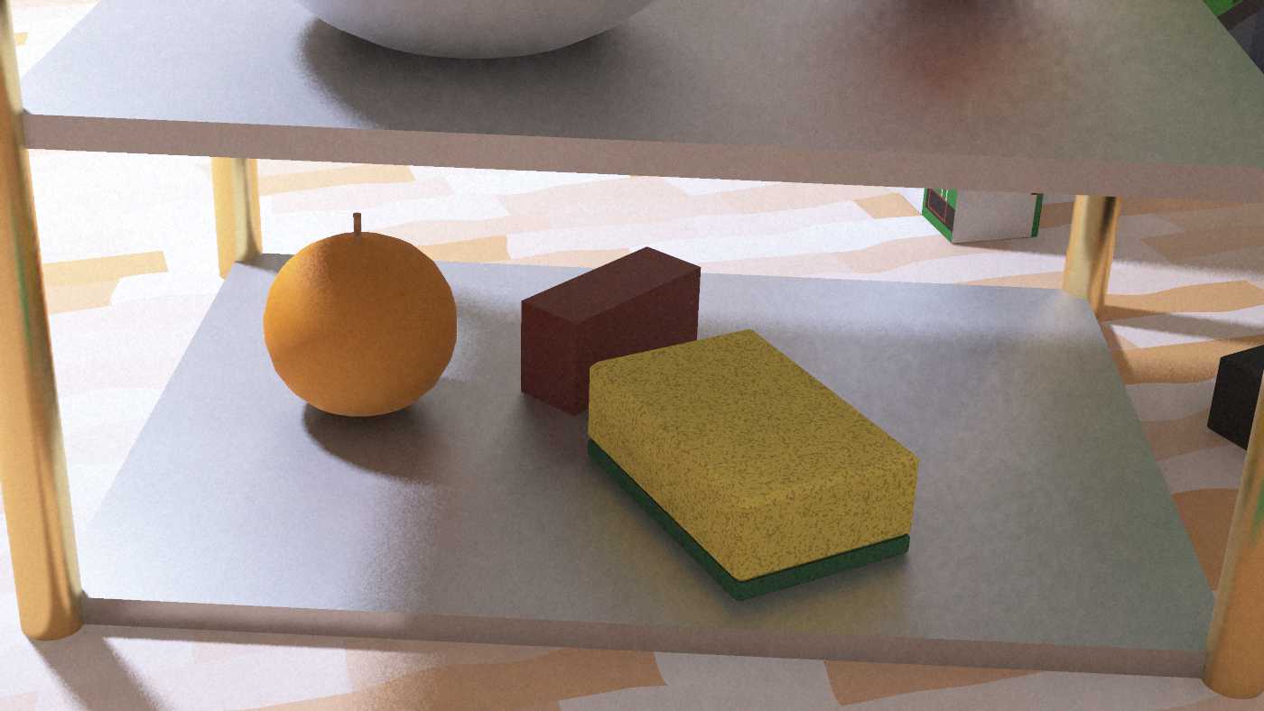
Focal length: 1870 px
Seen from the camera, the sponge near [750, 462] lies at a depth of 0.533 m.
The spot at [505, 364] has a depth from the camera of 0.656 m.
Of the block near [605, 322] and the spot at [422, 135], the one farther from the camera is the block near [605, 322].
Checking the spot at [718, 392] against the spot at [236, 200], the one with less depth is the spot at [718, 392].
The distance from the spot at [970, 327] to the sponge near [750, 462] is 0.189 m.
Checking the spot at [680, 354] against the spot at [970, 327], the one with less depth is the spot at [680, 354].
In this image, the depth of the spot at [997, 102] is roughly 0.488 m.
